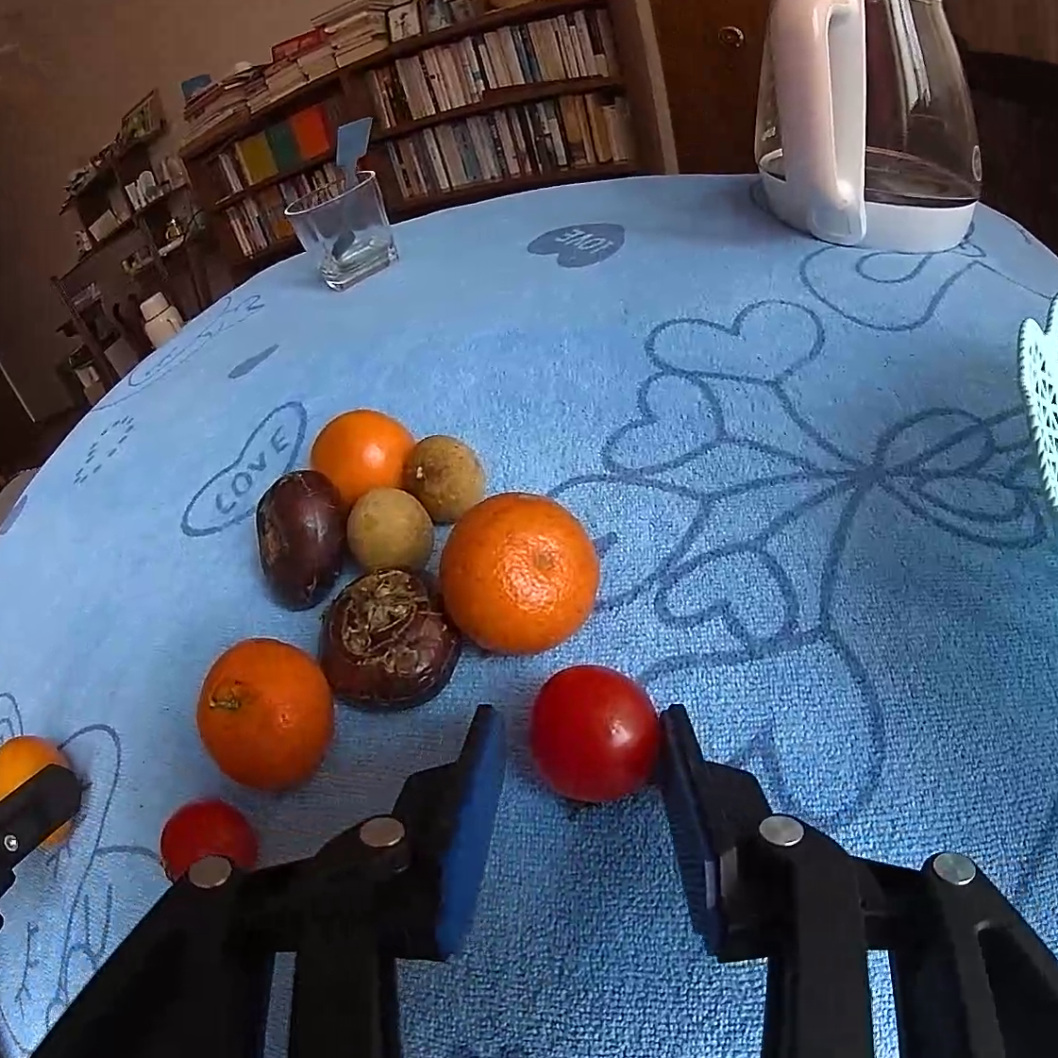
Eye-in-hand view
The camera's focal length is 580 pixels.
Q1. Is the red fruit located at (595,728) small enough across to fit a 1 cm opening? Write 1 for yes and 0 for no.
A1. 0

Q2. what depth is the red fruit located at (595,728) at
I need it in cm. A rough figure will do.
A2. 11 cm

